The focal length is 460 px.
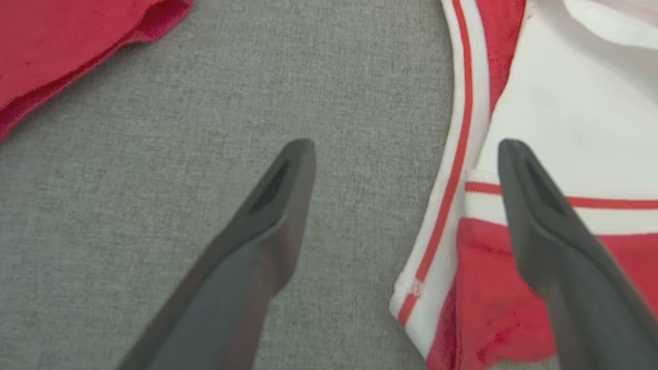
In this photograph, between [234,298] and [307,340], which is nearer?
[234,298]

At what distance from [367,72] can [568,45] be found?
8.2cm

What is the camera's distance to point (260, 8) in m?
0.196

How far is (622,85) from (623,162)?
0.033 meters

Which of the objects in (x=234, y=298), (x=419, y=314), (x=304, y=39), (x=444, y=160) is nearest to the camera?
(x=234, y=298)

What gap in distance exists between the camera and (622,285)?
6.5 centimetres

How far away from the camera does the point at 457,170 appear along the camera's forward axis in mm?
165

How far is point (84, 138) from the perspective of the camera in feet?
0.588

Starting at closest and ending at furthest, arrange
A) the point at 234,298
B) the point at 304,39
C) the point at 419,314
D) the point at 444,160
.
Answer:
the point at 234,298 → the point at 419,314 → the point at 444,160 → the point at 304,39

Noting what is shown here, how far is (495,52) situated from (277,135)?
0.307 feet

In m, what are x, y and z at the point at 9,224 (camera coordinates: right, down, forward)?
(-0.109, 0.013, 0.172)

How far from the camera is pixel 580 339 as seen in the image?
6.4 centimetres

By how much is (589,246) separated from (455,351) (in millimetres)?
82

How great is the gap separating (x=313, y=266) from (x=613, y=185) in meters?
0.110

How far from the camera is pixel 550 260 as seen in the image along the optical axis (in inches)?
2.95

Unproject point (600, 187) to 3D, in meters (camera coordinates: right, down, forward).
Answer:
(0.095, 0.002, 0.152)

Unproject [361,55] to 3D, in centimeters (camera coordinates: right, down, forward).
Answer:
(1.3, -5.4, 18.6)

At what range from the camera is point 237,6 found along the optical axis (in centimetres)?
19.7

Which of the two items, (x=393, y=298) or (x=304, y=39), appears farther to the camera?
(x=304, y=39)

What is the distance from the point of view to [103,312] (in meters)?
0.164

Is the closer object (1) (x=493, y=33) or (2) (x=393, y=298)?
(2) (x=393, y=298)

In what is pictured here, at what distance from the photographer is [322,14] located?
19.3 centimetres

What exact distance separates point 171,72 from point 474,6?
0.128 metres
